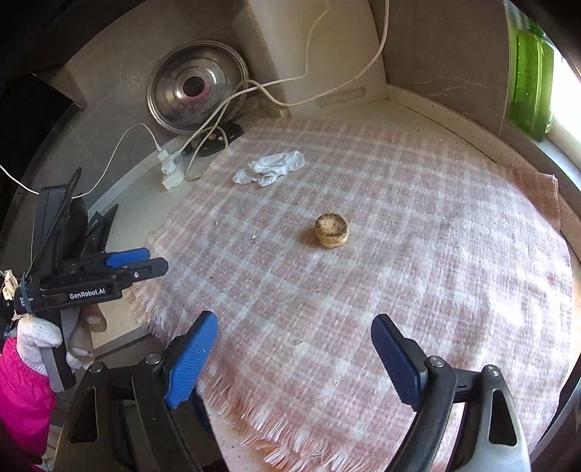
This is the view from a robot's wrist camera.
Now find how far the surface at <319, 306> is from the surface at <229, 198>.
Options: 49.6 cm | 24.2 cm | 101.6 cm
24.2 cm
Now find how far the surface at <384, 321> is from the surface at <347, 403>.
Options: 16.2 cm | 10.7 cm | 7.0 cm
10.7 cm
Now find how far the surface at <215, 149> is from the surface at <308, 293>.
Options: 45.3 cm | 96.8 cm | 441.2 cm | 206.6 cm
45.3 cm
